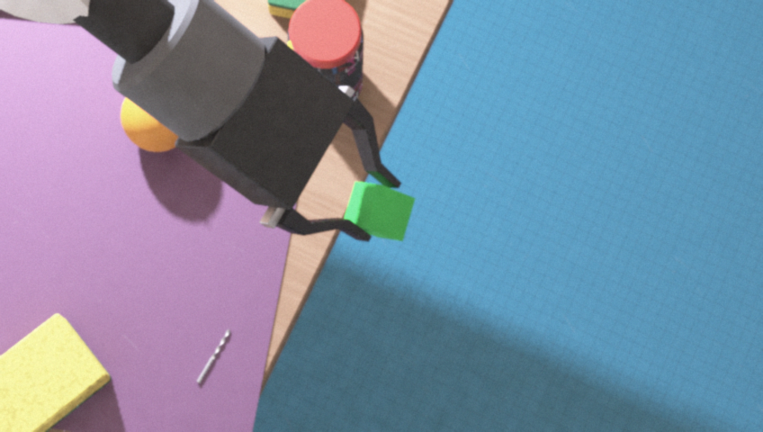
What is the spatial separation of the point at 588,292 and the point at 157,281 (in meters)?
0.965

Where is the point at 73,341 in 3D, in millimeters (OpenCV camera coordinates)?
(-261, 106, 1021)

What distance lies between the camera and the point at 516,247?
6.204 feet

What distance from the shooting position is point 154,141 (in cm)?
105.4

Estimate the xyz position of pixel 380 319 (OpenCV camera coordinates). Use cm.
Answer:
(-0.2, 15.9, 185.8)

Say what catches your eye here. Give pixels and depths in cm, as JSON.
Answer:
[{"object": "block", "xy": [380, 210], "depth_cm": 73.5}]

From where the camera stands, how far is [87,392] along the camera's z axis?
1020 mm

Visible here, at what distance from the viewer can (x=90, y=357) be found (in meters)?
1.019

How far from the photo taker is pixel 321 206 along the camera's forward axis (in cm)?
109.0

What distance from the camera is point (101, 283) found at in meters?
1.066

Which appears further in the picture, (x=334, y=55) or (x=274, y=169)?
(x=334, y=55)

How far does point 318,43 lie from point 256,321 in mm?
252

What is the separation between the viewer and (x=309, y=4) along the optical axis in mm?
999

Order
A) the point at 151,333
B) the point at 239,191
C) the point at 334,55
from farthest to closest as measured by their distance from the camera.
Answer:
the point at 151,333
the point at 334,55
the point at 239,191

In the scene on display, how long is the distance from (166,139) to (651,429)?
3.454 ft

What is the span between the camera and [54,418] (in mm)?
1013

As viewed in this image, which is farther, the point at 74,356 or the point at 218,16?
the point at 74,356

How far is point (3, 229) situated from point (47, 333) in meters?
0.115
